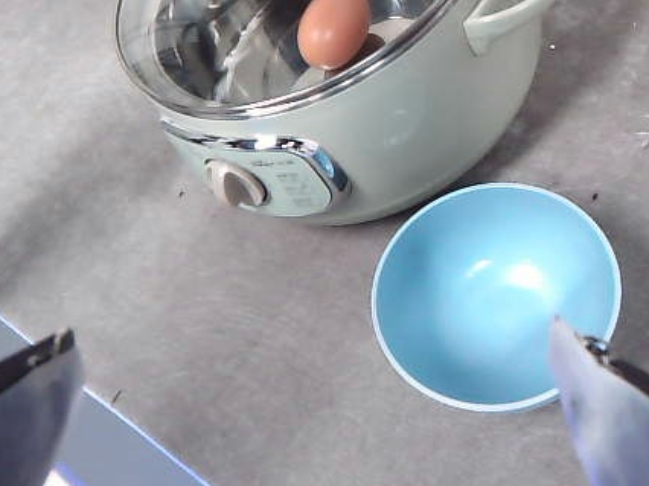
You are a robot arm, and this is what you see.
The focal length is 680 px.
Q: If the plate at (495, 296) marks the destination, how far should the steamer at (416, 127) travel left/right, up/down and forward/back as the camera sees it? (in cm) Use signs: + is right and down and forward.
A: 4.6, 9.1, 2.0
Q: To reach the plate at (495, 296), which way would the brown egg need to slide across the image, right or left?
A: right
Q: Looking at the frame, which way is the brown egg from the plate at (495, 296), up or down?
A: up
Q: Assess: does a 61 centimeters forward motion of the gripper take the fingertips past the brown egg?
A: yep
